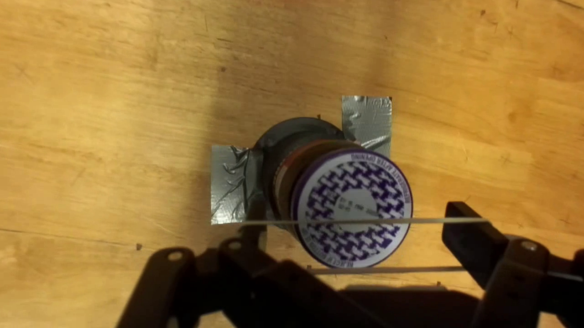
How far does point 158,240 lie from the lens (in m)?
0.29

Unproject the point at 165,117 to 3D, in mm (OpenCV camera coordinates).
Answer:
(-108, -41, 282)

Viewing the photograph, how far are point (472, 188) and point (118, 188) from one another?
0.34 m

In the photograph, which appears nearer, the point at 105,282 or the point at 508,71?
the point at 105,282

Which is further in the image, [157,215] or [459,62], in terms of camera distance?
[459,62]

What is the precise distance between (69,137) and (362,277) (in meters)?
0.29

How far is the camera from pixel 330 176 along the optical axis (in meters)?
0.17

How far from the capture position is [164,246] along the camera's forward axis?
292mm

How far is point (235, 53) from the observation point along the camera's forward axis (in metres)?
0.29

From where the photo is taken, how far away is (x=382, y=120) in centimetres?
31.6

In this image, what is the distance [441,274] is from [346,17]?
270 mm

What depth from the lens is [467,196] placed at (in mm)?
341

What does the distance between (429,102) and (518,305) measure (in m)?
0.27

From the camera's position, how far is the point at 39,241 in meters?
0.27

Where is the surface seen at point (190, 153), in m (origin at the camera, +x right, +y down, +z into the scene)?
(-0.089, -0.010, 0.288)

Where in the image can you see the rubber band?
(365,221)

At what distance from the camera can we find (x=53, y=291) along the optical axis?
279 mm
